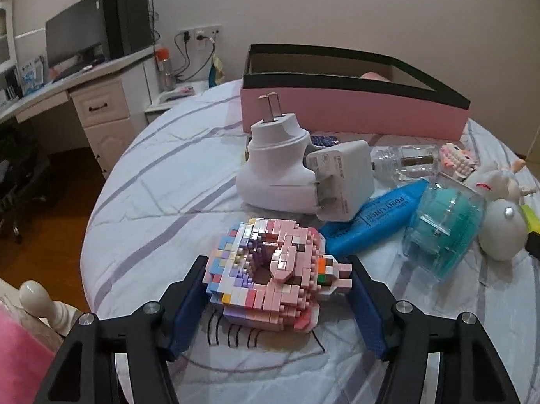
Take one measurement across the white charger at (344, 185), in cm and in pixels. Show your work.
Real span ≈ 3.9 cm
Opposite edges: (335, 145), (352, 219)
Span in pixels = √((352 - 335)² + (219 - 145)²) = 76 px
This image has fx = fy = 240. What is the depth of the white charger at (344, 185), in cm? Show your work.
Depth = focal length × real span / span in pixels = 240 × 3.9 / 76 = 12.3 cm
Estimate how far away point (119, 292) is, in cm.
9.9
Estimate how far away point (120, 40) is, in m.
0.757
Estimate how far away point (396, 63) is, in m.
0.356
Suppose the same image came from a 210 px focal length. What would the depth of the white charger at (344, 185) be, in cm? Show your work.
Depth = focal length × real span / span in pixels = 210 × 3.9 / 76 = 10.8 cm
